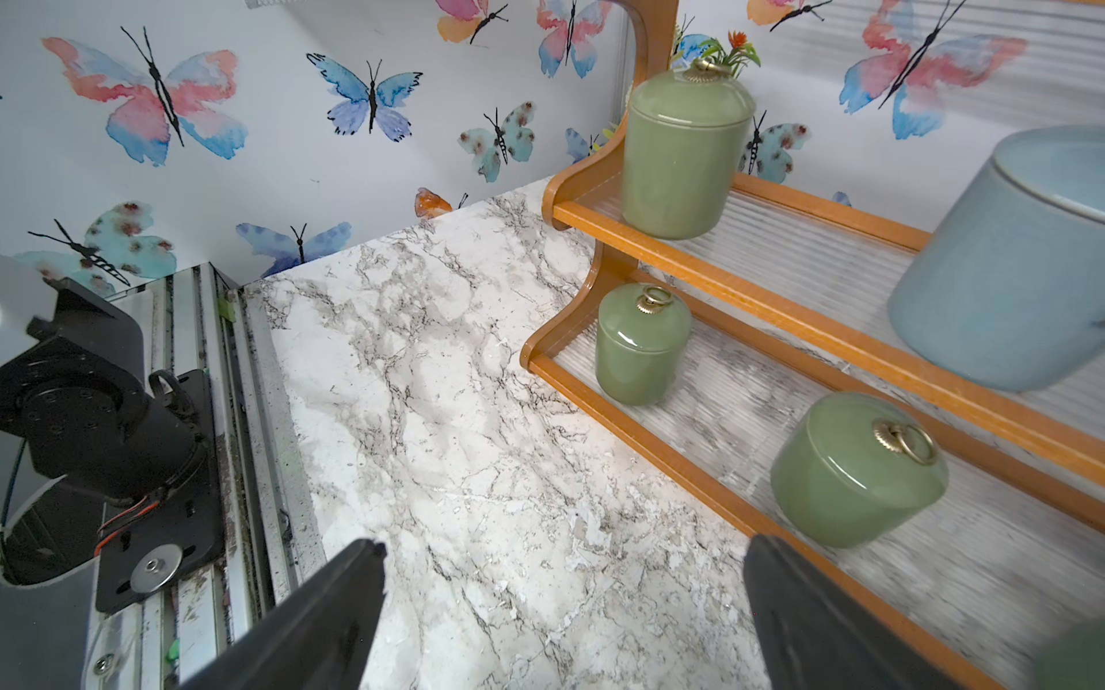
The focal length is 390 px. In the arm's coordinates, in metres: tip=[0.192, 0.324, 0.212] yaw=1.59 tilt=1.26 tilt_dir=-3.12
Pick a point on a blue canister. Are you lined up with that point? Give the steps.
Blue canister: at (995, 305)
Going straight down, the gripper lands at: (557, 682)
Gap right in the image ~ 0.192 m
Gap up in the image ~ 0.100 m
Image right, in the arm's axes = (cos(yaw), sin(yaw)) = (cos(1.59), sin(1.59)) = (-0.019, 1.000)
Image up, in the arm's axes = (-sin(yaw), cos(yaw)) = (-1.000, -0.019)
Move = gap right * image right + gap up * image up = 0.192 * (-0.019, 1.000) + 0.100 * (-1.000, -0.019) = (-0.104, 0.190) m
Target = tip + move = (0.192, 0.324) + (-0.104, 0.190) = (0.088, 0.514) m
Length of the move = sqrt((-0.104)**2 + 0.190**2) = 0.217 m
Lined up (within 0.02 m)? 0.217 >= 0.02, so no
